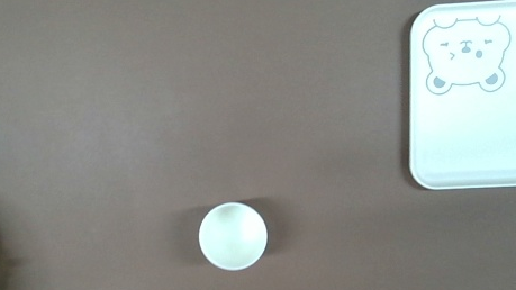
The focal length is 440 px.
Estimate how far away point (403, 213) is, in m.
0.56
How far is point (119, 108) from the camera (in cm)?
56.8
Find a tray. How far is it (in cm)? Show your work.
Position in the image: (491, 97)
Edge pixels: (489, 1), (489, 187)
Size in pixels = 187 - 1 = 186 px
Actual size ≈ 22.2 cm
Depth = focal length · actual size / size in pixels = 440 · 22.2 / 186 = 52.5 cm
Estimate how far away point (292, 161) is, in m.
0.56
